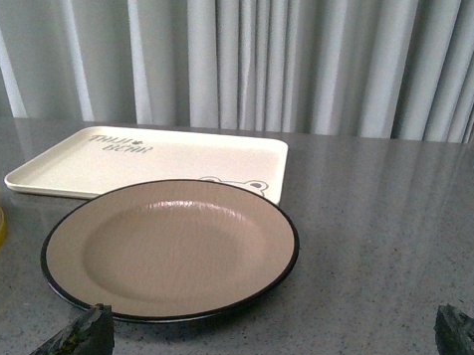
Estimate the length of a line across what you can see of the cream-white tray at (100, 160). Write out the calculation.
Physical size: about 38.4 cm
Edge pixels: (30, 160), (284, 166)
Size in pixels = sqrt((284 - 30)^2 + (166 - 160)^2) = 254 px
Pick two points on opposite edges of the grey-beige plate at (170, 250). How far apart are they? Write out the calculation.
Physical size: about 21.2 cm
Edge pixels: (42, 251), (298, 251)
Size in pixels = 298 - 42 = 256 px
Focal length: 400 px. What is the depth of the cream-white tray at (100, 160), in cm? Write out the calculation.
Distance from the camera = focal length * physical size / size in pixels = 400 * 38.4 / 254 = 60.5 cm
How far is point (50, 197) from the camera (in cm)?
51.5
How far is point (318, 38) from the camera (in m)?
0.703
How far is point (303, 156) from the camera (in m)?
0.659
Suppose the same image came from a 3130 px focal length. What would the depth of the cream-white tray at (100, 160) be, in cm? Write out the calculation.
Distance from the camera = focal length * physical size / size in pixels = 3130 * 38.4 / 254 = 473.2 cm
